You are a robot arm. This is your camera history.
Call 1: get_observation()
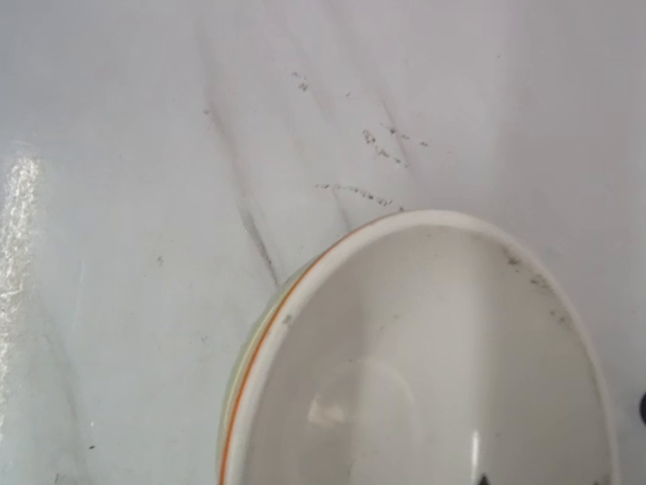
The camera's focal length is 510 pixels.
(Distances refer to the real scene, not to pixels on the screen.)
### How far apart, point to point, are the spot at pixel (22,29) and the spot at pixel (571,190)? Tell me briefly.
Roughly 23.1 cm.

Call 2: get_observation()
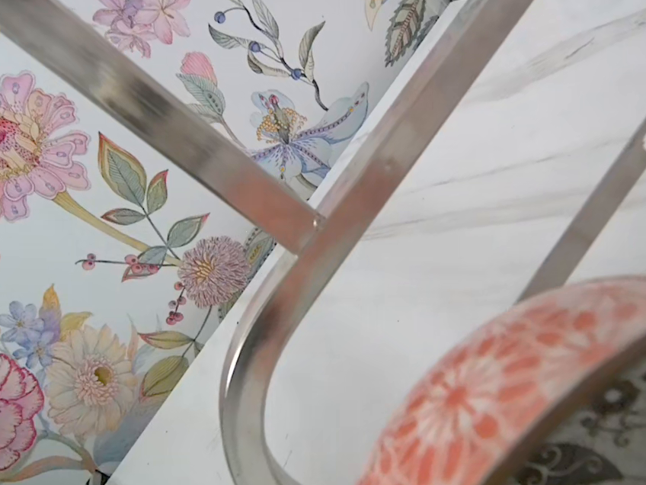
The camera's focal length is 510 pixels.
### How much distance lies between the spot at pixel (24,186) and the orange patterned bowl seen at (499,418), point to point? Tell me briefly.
Straight line: 62.0 cm.

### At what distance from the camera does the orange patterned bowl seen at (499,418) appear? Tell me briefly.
Estimated at 6.4 cm.

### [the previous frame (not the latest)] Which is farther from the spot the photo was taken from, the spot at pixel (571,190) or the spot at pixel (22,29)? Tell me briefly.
The spot at pixel (571,190) is the more distant one.

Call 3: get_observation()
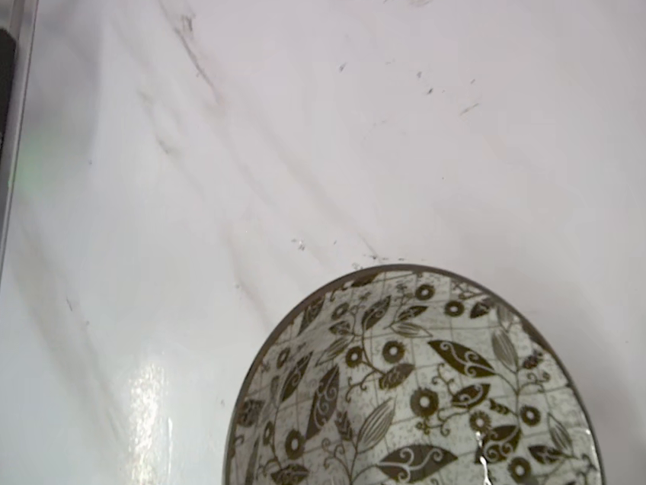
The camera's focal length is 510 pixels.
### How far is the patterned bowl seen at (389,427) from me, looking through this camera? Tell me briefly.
Estimated at 19.9 cm.

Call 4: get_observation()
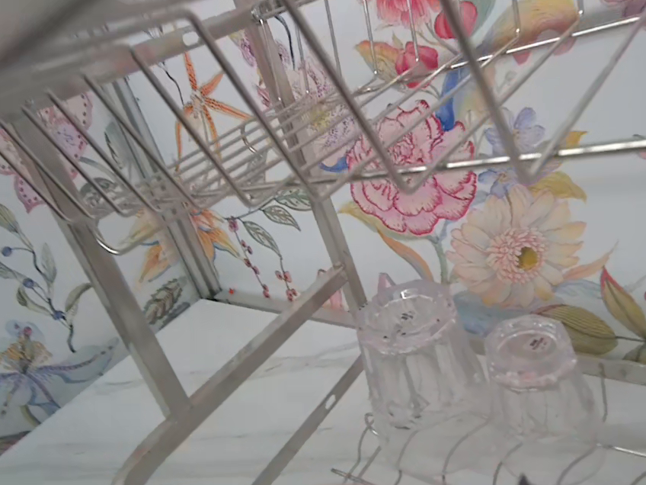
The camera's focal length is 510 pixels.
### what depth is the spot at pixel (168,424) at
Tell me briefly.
About 29.1 cm from the camera.

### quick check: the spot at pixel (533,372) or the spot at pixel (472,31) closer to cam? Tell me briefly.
Looks like the spot at pixel (533,372).

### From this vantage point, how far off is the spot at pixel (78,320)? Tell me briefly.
Estimated at 75.6 cm.

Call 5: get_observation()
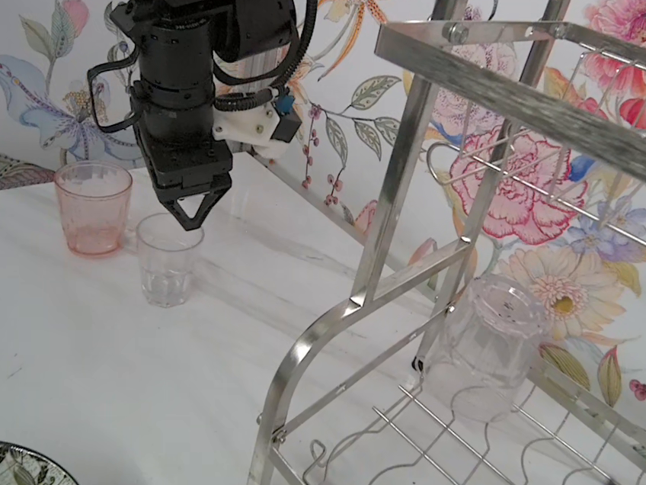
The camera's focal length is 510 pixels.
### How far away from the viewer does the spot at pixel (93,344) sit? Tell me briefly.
Roughly 47.1 cm from the viewpoint.

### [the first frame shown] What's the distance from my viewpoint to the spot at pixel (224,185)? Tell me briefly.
It's roughly 20.1 cm from the lens.

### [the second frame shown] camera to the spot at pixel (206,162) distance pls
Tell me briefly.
I'd estimate 12.9 cm.

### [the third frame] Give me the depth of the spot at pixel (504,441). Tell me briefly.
Around 19.0 cm.

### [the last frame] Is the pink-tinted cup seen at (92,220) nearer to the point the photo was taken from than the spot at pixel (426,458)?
no

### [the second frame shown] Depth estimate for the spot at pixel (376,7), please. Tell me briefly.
That's 62.4 cm.

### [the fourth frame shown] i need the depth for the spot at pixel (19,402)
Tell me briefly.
70.7 cm.

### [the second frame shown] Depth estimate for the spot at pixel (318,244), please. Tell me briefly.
14.0 cm from the camera.

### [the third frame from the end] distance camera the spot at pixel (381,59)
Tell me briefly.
32.6 cm.

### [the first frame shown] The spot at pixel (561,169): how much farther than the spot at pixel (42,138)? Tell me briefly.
Close to 3.2 cm.

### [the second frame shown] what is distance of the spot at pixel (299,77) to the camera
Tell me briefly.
About 62.2 cm from the camera.

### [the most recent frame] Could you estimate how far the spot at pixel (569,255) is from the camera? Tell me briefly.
That's 56.1 cm.

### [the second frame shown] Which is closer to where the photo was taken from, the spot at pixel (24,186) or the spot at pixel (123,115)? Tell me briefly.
That would be the spot at pixel (123,115).

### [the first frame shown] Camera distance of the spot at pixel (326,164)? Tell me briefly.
The depth is 20.8 cm.

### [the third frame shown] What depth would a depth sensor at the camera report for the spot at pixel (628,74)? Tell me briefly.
Looks like 30.6 cm.

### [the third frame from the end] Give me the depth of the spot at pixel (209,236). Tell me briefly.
Looks like 29.4 cm.

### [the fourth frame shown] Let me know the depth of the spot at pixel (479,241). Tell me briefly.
It's about 49.3 cm away.

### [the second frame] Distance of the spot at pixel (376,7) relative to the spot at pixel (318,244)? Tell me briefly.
Somewhere around 56.0 cm.

